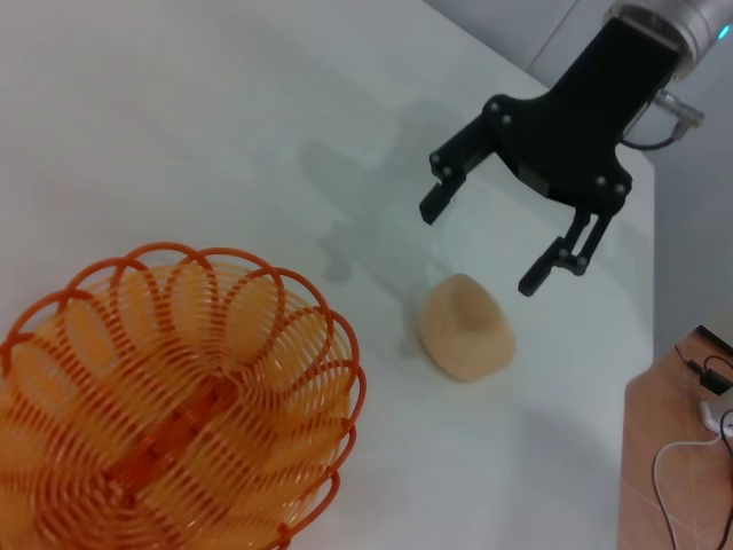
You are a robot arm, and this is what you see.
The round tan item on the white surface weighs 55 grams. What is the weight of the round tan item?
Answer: 55 grams
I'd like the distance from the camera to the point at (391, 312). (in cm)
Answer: 43.3
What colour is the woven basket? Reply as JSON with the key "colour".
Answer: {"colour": "orange"}
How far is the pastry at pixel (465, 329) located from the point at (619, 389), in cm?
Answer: 14.7
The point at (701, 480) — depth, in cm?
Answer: 148.6
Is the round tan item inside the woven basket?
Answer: No, it is lying on the white surface beside the basket.
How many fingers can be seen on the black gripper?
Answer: Two fingers
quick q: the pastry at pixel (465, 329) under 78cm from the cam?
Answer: yes
